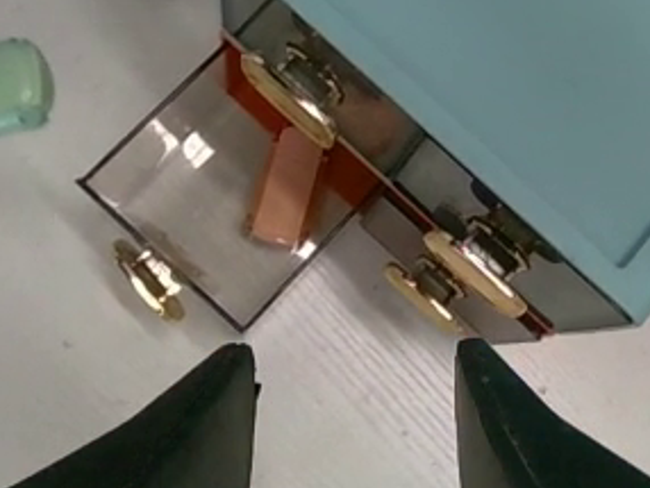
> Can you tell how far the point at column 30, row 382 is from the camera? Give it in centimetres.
approx. 37.4 cm
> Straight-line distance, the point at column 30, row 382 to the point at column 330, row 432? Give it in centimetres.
approx. 12.5 cm
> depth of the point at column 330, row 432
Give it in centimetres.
approx. 38.2 cm
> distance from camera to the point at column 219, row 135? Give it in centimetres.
approx. 39.6 cm
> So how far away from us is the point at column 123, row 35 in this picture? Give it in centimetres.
approx. 39.8 cm
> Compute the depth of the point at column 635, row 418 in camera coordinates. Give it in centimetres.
approx. 39.6 cm
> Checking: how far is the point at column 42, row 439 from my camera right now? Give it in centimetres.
approx. 37.1 cm
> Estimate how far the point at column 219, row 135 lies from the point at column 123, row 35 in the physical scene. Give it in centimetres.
approx. 6.0 cm
